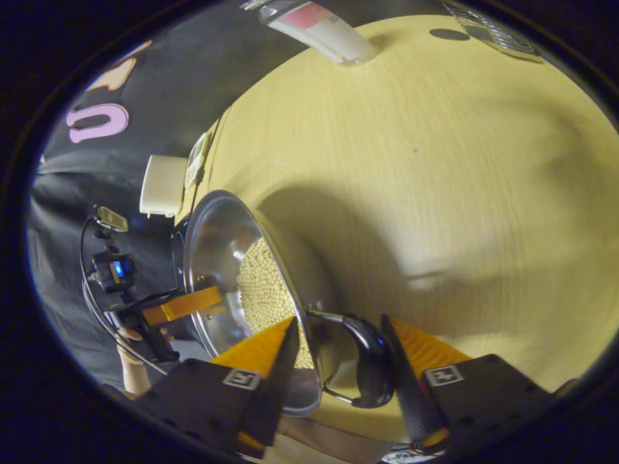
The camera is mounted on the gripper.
depth to the point at column 222, row 238 (cm): 27.3
the point at column 403, row 344 camera range (cm): 8.5
sensor-to-point at column 469, row 345 distance (cm): 9.6
d_depth(the point at column 225, row 327, the point at column 344, row 305) (cm): 11.4
camera range to the point at column 347, row 236 (cm): 17.9
depth of the point at column 420, row 120 (cm): 13.1
line length the point at column 403, row 344 to the point at column 225, row 327 (cm): 30.1
